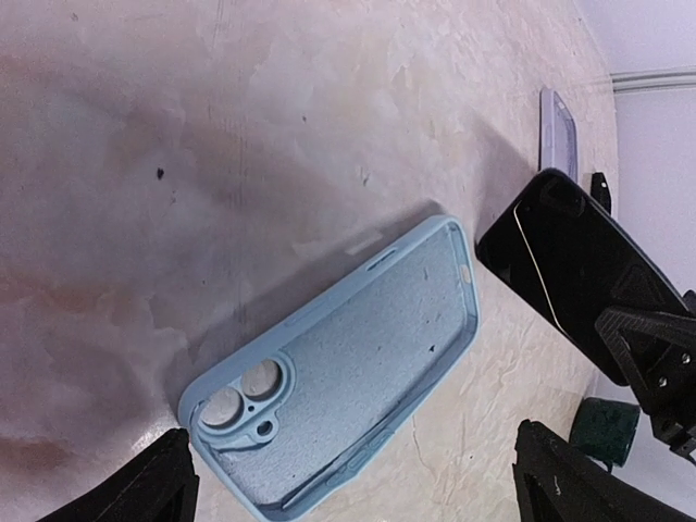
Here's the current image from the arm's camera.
the spot at column 257, row 188 depth from viewpoint:
12.6 centimetres
sensor-to-spot at column 323, row 318 distance:
14.4 centimetres
sensor-to-spot at column 131, row 251 distance:
10.0 centimetres
the spot at column 512, row 58–the spot at column 52, row 208 distance:
29.9 centimetres
larger camera distance the spot at column 154, row 102 or the spot at column 465, row 86:
The spot at column 465, row 86
the spot at column 52, row 208 or the spot at column 512, row 58 farther away:
The spot at column 512, row 58
Euclidean distance the spot at column 323, row 318 to the spot at column 154, row 102:
9.6 centimetres
